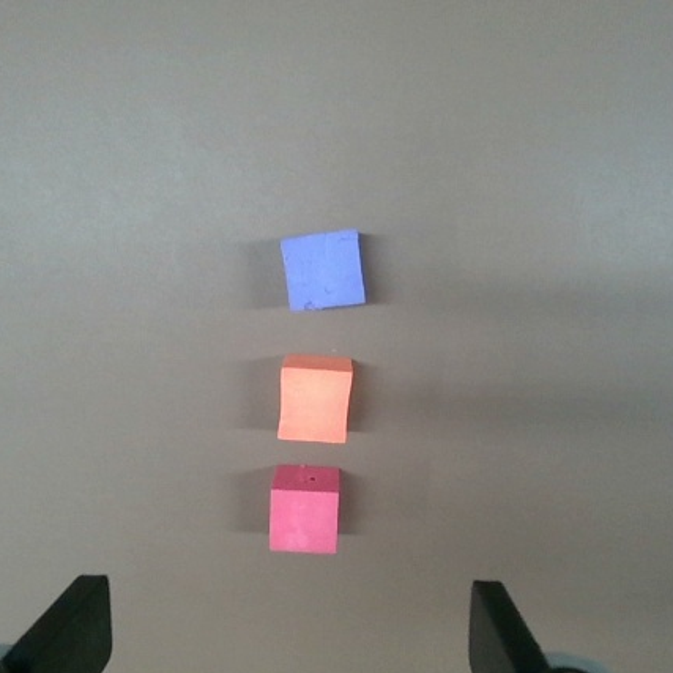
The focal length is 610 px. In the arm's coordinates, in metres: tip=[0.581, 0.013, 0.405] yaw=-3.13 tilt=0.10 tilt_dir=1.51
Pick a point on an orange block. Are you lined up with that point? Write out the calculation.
Orange block: at (316, 385)
Spot straight below the gripper: (320, 381)
Gap right in the picture: about -0.004 m
Gap up in the picture: about -0.003 m
Picture right, in the arm's axes = (cos(yaw), sin(yaw)) = (cos(-3.13), sin(-3.13)) = (-1.000, -0.012)
Picture up, in the arm's axes = (-sin(yaw), cos(yaw)) = (0.012, -1.000)
Move = gap right * picture right + gap up * picture up = -0.004 * (-1.000, -0.012) + (-0.003) * (0.012, -1.000) = (0.004, 0.003) m
Target = tip + move = (0.581, 0.013) + (0.004, 0.003) = (0.585, 0.016) m
Distance to move = sqrt(0.004^2 + 0.003^2) = 0.005 m
Lined up (within 0.02 m)? 0.005 < 0.02, so yes
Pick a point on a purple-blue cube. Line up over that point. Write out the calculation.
Purple-blue cube: at (319, 260)
Spot straight below the gripper: (320, 381)
Gap right in the picture: about 0.001 m
Gap up in the picture: about 0.099 m
Picture right, in the arm's axes = (cos(yaw), sin(yaw)) = (cos(-3.13), sin(-3.13)) = (-1.000, -0.012)
Picture up, in the arm's axes = (-sin(yaw), cos(yaw)) = (0.012, -1.000)
Move = gap right * picture right + gap up * picture up = 0.001 * (-1.000, -0.012) + 0.099 * (0.012, -1.000) = (0.000, -0.099) m
Target = tip + move = (0.581, 0.013) + (0.000, -0.099) = (0.581, -0.086) m
Distance to move = sqrt(0.000^2 + (-0.099)^2) = 0.099 m
Lined up before the move (within 0.02 m)? 0.099 >= 0.02, so no
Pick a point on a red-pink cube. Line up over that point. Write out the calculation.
Red-pink cube: at (304, 489)
Spot straight below the gripper: (320, 381)
Gap right in the picture: about -0.016 m
Gap up in the picture: about -0.099 m
Picture right, in the arm's axes = (cos(yaw), sin(yaw)) = (cos(-3.13), sin(-3.13)) = (-1.000, -0.012)
Picture up, in the arm's axes = (-sin(yaw), cos(yaw)) = (0.012, -1.000)
Move = gap right * picture right + gap up * picture up = -0.016 * (-1.000, -0.012) + (-0.099) * (0.012, -1.000) = (0.015, 0.099) m
Target = tip + move = (0.581, 0.013) + (0.015, 0.099) = (0.596, 0.112) m
Distance to move = sqrt(0.015^2 + 0.099^2) = 0.100 m
Lined up before the move (within 0.02 m)? 0.100 >= 0.02, so no
